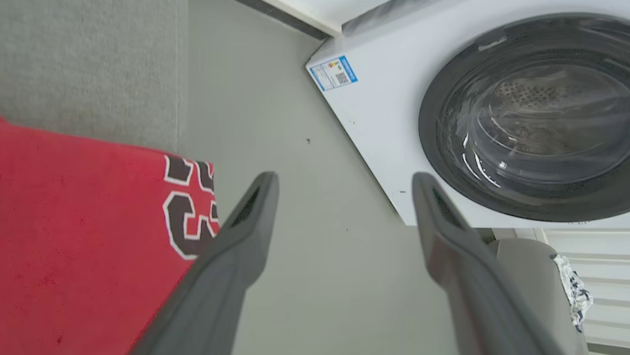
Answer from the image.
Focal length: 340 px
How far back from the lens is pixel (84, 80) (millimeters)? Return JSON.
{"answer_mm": 197}

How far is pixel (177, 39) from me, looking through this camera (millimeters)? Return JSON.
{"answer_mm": 243}

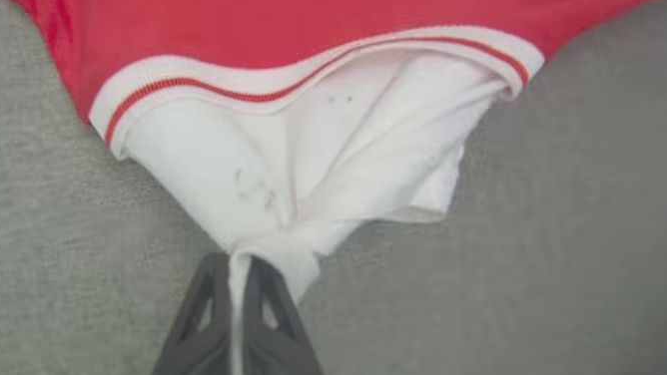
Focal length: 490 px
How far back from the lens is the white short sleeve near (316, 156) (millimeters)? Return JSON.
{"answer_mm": 153}

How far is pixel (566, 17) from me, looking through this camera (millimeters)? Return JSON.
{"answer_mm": 253}

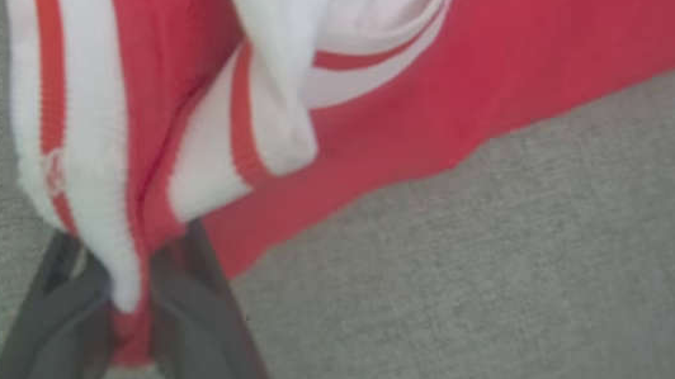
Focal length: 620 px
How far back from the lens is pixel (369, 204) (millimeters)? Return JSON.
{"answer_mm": 157}

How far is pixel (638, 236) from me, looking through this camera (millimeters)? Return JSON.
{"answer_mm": 189}

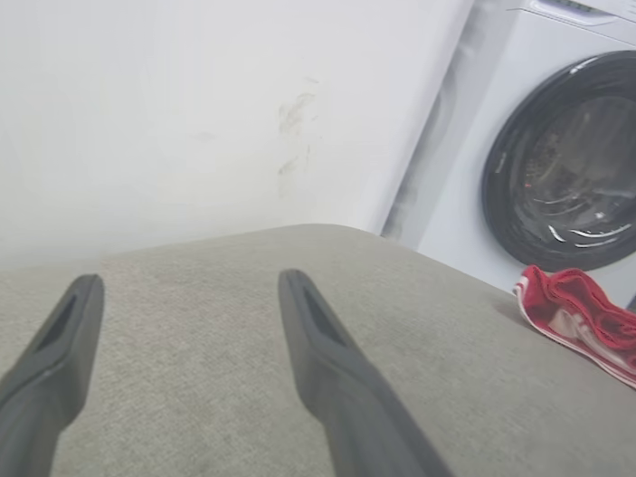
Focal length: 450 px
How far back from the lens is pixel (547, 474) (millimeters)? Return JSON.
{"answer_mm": 256}

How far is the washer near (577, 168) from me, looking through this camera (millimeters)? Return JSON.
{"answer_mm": 1087}

